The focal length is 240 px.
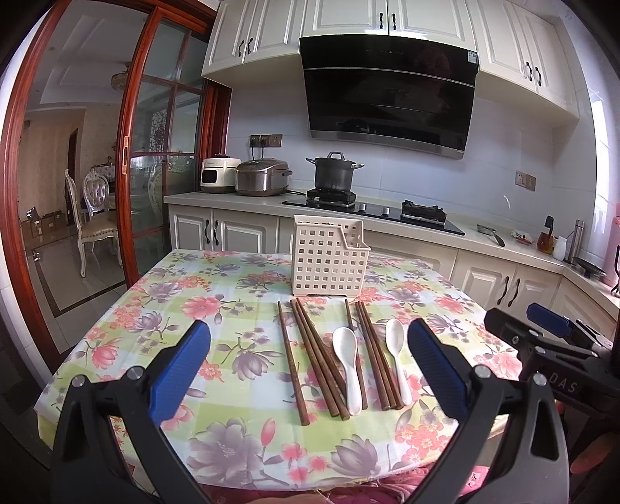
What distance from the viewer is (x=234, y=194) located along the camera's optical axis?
1.283m

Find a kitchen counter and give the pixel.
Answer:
(252, 200)

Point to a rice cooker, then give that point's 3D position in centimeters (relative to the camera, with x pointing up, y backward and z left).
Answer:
(262,176), at (41.9, -121.5, 25.0)

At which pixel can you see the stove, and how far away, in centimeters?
(331,197), 111.7 centimeters

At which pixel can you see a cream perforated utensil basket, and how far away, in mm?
(328,258), 447 mm

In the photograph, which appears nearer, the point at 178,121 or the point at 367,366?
the point at 367,366

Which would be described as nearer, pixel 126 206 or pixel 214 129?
pixel 126 206

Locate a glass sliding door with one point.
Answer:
[163,155]

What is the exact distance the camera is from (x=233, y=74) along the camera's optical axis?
119.4 cm

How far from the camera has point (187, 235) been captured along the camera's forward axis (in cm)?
123.8

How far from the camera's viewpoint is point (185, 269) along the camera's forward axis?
0.534 metres

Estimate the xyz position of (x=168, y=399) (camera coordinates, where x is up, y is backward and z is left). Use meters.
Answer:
(-0.054, -0.066, 0.052)

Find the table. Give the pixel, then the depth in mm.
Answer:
(194, 310), 378 mm

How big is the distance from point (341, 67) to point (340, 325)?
1.212 meters

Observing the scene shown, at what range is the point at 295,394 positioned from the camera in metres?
0.245

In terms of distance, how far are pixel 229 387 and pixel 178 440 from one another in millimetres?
97

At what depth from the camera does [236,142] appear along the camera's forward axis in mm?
1593

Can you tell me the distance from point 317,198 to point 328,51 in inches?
31.52

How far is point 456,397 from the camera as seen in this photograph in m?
0.062

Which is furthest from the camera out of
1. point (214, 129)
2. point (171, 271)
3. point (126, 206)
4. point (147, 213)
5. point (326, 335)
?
point (214, 129)

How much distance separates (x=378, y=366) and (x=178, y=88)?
1.835 m

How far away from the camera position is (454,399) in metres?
0.063

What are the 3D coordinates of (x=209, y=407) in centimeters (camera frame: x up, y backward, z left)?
(-16.8, -20.8, 10.9)
